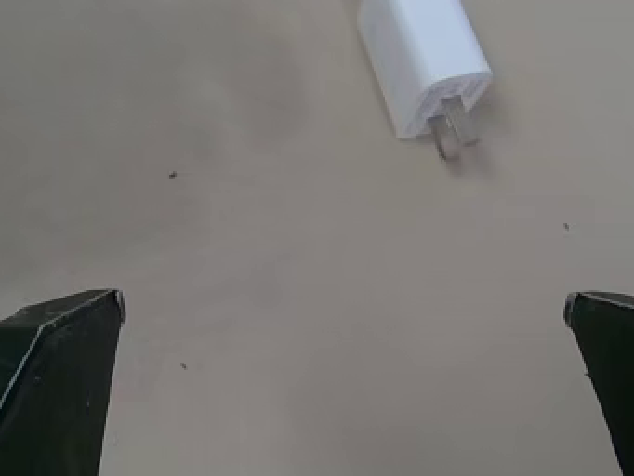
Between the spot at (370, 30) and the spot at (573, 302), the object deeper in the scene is the spot at (370, 30).
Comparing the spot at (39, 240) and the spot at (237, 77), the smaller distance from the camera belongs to the spot at (39, 240).
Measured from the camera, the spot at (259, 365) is 0.206 m away.
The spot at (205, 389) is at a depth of 0.200 m.
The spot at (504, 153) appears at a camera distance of 0.251 m.
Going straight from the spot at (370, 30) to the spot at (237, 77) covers 0.047 m.
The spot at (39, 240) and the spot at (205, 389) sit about 0.065 m from each other.
